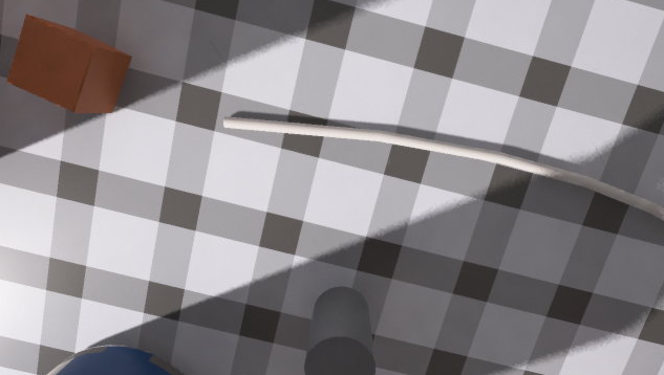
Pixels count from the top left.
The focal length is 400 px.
> What's the distance between the cylinder @ [340, 345] and the spot at [646, 213]? Answer in cm.
Roughly 13.2 centimetres
> How far does the cube @ [67, 67] lie from the point of view of this shot? Answer in cm.
Roughly 13.0 centimetres
> What's farther from the viewpoint: the cylinder @ [340, 345] or the spot at [195, 161]?
The spot at [195, 161]
